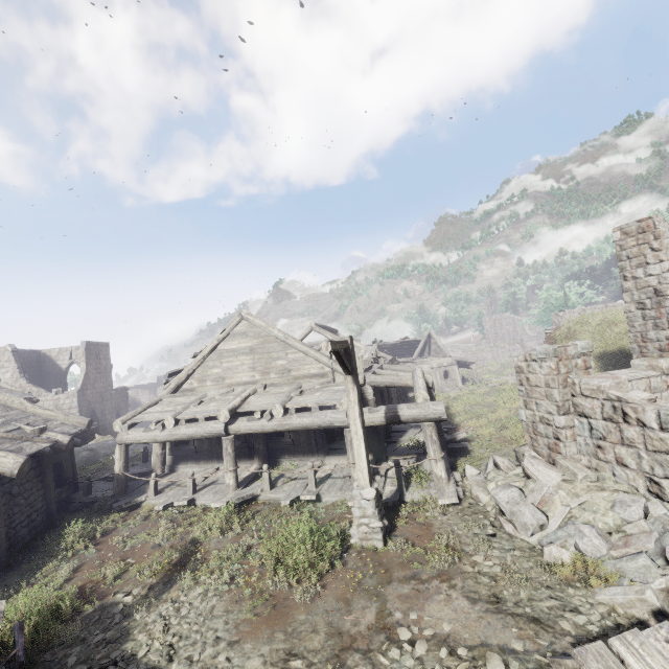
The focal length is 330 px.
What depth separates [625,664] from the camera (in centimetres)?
354

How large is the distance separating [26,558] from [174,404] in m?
5.87

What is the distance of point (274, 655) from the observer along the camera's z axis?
514cm

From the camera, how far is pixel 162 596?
6848mm

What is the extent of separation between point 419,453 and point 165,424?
30.0 ft

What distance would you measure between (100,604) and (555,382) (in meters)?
11.2

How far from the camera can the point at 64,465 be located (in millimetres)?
12719

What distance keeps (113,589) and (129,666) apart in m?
2.58

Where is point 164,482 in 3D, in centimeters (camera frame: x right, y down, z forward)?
(-652, 568, 1284)

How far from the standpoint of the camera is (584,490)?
7391 mm

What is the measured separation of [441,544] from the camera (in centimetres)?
736

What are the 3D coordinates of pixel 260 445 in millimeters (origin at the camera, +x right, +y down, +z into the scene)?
(-2824, 4267, 12820)

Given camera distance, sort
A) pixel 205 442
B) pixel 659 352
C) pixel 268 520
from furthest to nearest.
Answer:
pixel 205 442 > pixel 659 352 > pixel 268 520

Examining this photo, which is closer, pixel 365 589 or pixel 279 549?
pixel 365 589

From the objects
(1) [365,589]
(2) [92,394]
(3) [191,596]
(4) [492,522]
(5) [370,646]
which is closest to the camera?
(5) [370,646]

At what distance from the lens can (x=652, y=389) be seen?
374 inches

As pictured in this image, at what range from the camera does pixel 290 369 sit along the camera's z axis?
13.4 m

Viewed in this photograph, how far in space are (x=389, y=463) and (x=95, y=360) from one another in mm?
28830

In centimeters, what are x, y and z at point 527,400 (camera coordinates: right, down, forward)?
(532, 183, 922)

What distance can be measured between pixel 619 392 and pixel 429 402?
4394mm

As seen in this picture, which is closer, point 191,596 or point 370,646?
point 370,646

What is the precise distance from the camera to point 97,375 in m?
29.3

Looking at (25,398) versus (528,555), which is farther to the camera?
(25,398)
